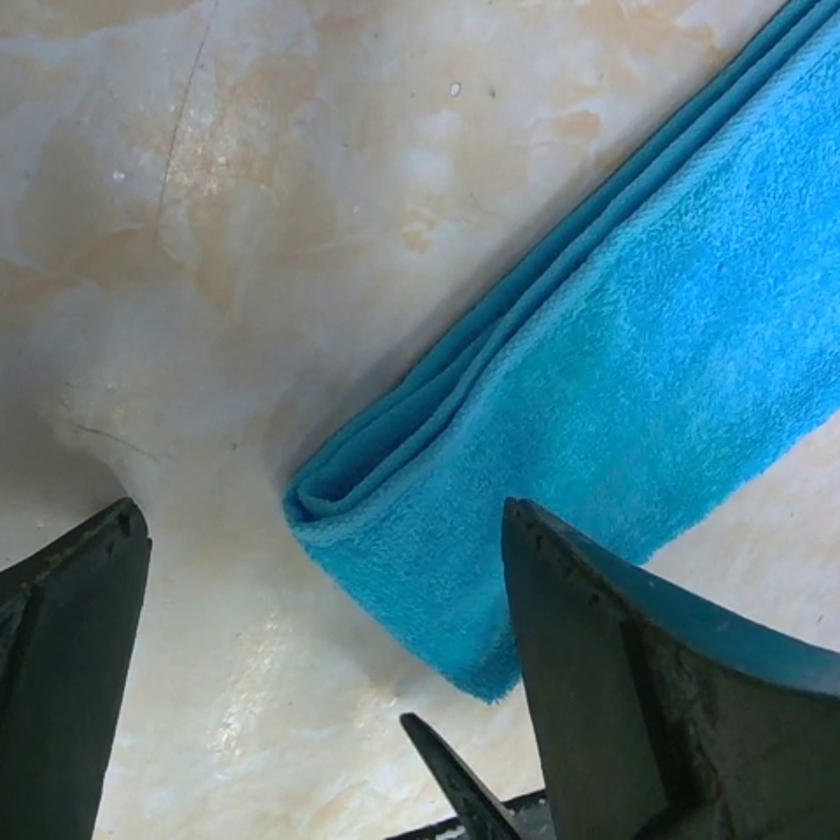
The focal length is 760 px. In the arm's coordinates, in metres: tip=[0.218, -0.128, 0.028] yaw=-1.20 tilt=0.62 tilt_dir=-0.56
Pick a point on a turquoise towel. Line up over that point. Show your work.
Turquoise towel: pixel (826, 196)
Spot straight below the gripper: (274, 467)
Gap right in the image: about 0.155 m
Gap up in the image: about 0.045 m
Image right, in the arm's axes = (cos(yaw), sin(yaw)) = (cos(-1.20), sin(-1.20)) = (0.362, -0.932)
Image up, in the arm's axes = (-sin(yaw), cos(yaw)) = (0.932, 0.362)
Move = gap right * image right + gap up * image up = 0.155 * (0.362, -0.932) + 0.045 * (0.932, 0.362) = (0.098, -0.128) m
Goal = tip + move = (0.218, -0.128) + (0.098, -0.128) = (0.316, -0.256) m
Distance to move = sqrt(0.098^2 + (-0.128)^2) = 0.161 m
Lined up to begin with (within 0.02 m)? 0.161 >= 0.02, so no
